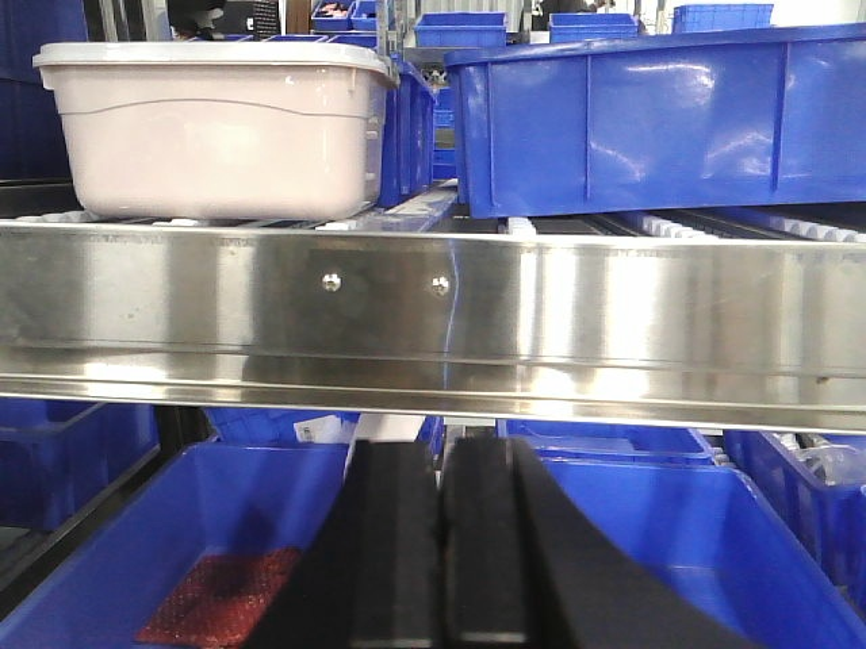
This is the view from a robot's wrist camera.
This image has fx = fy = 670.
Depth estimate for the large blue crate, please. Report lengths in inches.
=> 26.4 inches.
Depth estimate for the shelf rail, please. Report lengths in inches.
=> 13.9 inches.
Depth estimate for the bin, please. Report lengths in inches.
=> 23.3 inches.
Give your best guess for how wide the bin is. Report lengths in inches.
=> 6.2 inches.
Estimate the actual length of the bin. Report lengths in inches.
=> 11.2 inches.
